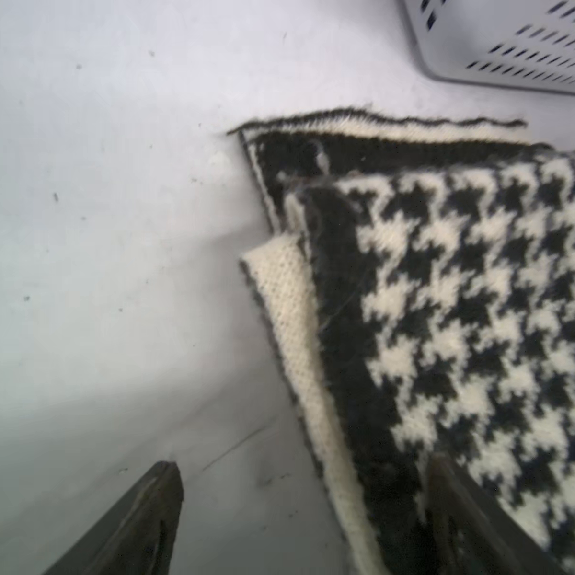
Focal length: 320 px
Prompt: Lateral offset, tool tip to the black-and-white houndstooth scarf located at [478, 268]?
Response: For the black-and-white houndstooth scarf located at [478, 268]: 0.073 metres right.

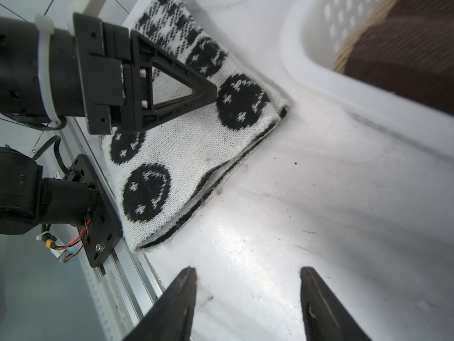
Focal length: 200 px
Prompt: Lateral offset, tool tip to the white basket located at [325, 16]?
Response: For the white basket located at [325, 16]: 0.052 metres right.

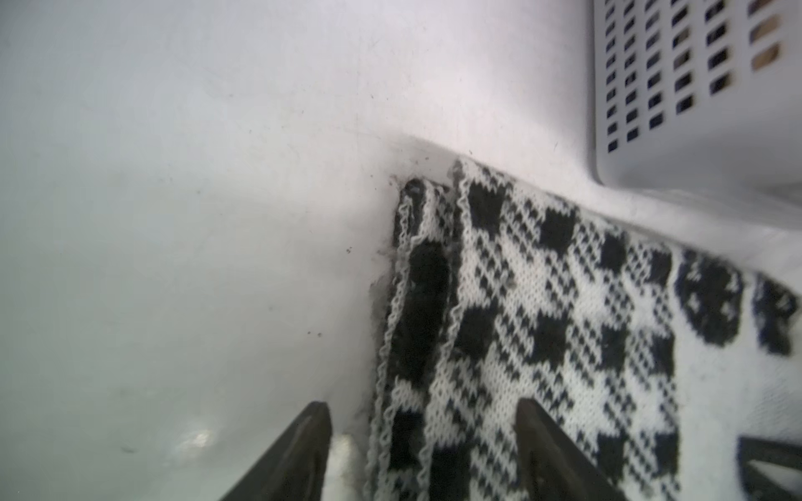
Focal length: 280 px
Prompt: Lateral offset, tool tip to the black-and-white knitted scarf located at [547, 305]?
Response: For the black-and-white knitted scarf located at [547, 305]: 0.061 metres right.

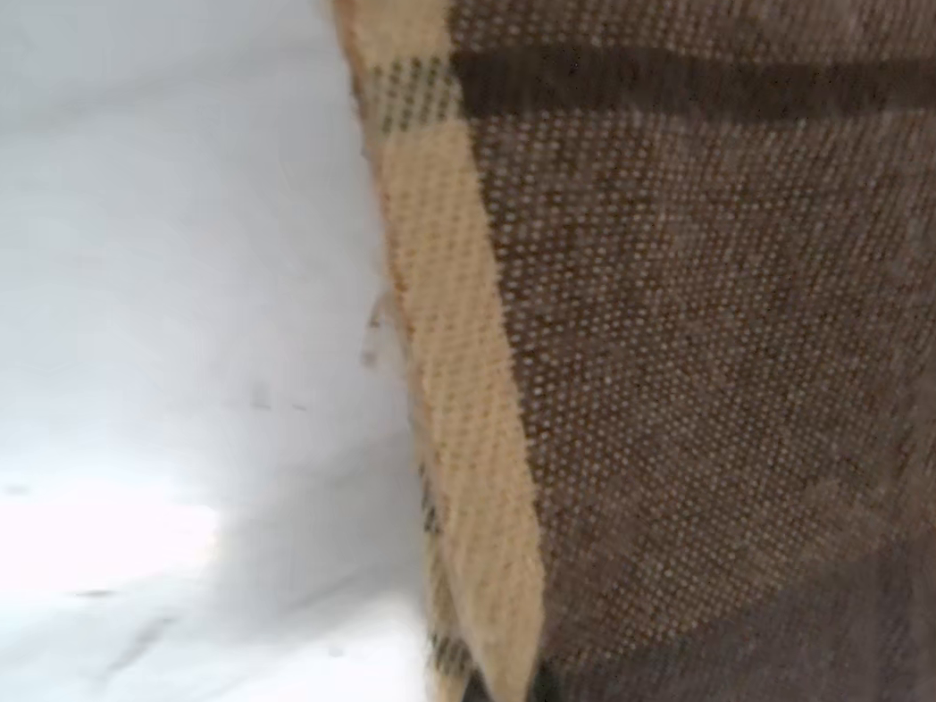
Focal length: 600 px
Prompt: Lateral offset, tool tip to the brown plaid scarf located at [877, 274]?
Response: For the brown plaid scarf located at [877, 274]: 0.062 metres right.

